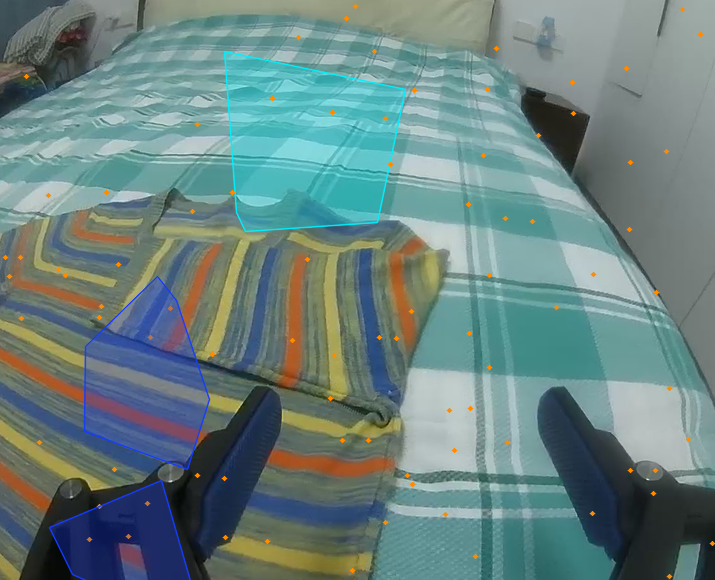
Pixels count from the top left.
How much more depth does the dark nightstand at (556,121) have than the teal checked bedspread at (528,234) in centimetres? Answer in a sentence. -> Along the optical axis, the dark nightstand at (556,121) is offset behind the teal checked bedspread at (528,234) by 89.5 centimetres.
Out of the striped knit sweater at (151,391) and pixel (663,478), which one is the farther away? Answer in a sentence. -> Of the striped knit sweater at (151,391) and pixel (663,478), the camera is farther from the striped knit sweater at (151,391).
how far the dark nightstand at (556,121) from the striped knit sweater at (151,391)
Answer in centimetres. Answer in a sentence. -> The dark nightstand at (556,121) and the striped knit sweater at (151,391) sit about 155.1 centimetres from each other.
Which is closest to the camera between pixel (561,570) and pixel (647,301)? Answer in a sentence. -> For pixel (561,570) versus pixel (647,301), closer to the camera is pixel (561,570).
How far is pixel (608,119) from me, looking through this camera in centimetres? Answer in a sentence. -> Pixel (608,119) has a depth from the camera of 137.7 centimetres.
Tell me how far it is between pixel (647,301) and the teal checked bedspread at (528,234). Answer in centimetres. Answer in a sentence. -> The distance of pixel (647,301) from the teal checked bedspread at (528,234) is about 14.1 centimetres.
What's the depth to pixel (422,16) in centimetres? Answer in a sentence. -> From the viewpoint of this photo, pixel (422,16) is 124.0 centimetres away.
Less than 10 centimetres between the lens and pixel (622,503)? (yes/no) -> yes
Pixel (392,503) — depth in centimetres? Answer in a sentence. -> The depth of pixel (392,503) is 17.9 centimetres.
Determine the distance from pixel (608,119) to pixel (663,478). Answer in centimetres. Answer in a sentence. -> Pixel (663,478) lies at a distance from pixel (608,119) of about 189.0 centimetres.
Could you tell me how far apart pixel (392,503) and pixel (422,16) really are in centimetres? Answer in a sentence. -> Measured in 3D, the distance from pixel (392,503) to pixel (422,16) is 161.2 centimetres.
